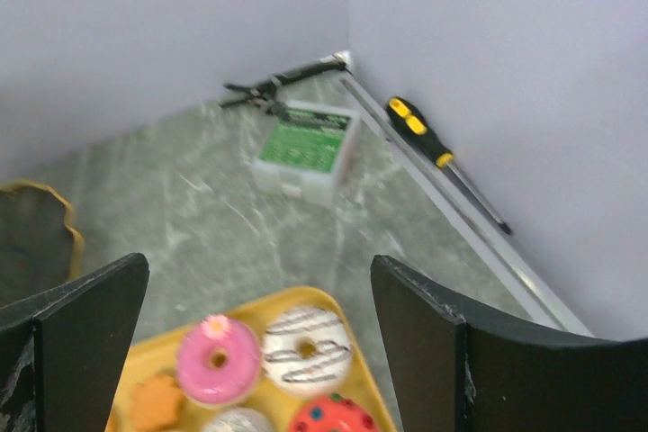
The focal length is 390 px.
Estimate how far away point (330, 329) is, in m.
0.296
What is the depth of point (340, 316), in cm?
32.6
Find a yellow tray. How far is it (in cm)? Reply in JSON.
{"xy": [150, 357], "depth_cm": 33.3}
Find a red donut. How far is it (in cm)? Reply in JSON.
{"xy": [331, 413], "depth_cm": 26.2}
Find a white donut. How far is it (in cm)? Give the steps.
Position in the image: (307, 377)
Opposite edges: (307, 307), (307, 398)
Apparent span = 398 − 307 = 91 px
Actual span ≈ 6.5 cm
Distance from the camera = focal length × actual span / apparent span = 390 × 6.5 / 91 = 27.9 cm
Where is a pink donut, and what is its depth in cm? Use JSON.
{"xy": [220, 353], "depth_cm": 31.2}
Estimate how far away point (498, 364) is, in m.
0.067
